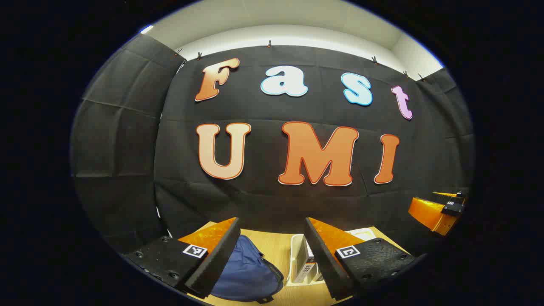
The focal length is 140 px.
Quick one: depth of the point at <207, 236>, in centimeters?
Answer:
The point at <207, 236> sits about 8.5 cm away.
What distance is the point at <208, 81> from the camera at, in centimeters?
Answer:
65.9 cm from the camera.
Please report the distance between the lens and the point at <230, 127>. In centimeters, please.
Answer:
Roughly 62.9 cm.
